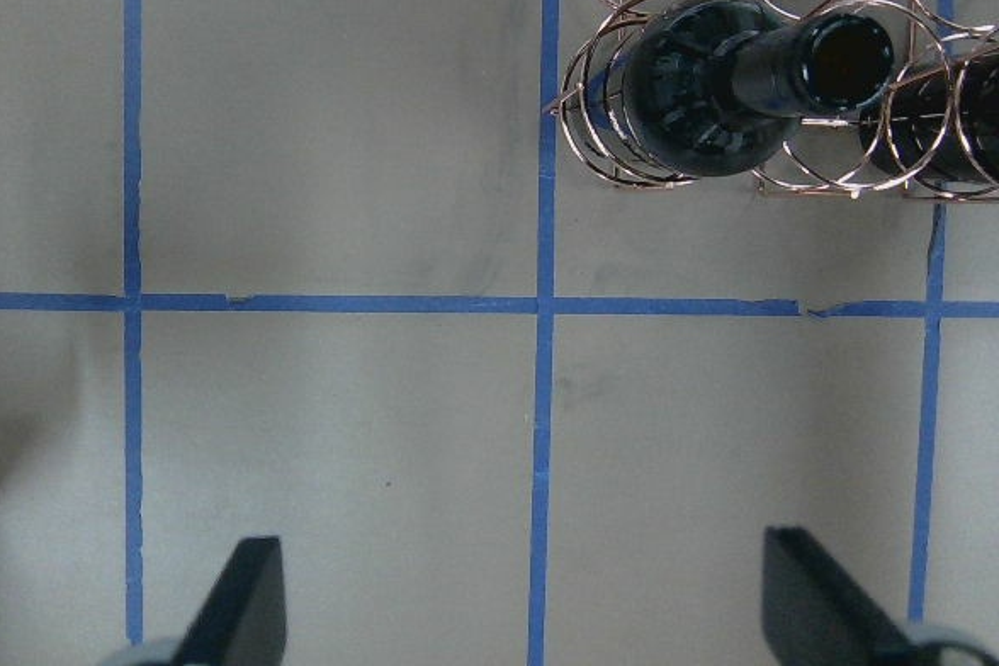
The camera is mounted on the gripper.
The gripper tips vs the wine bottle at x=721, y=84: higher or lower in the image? lower
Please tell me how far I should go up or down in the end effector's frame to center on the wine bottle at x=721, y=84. up: 108 millimeters
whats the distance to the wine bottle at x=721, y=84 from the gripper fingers roughly 180 millimeters
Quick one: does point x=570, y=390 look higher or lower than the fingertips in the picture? higher
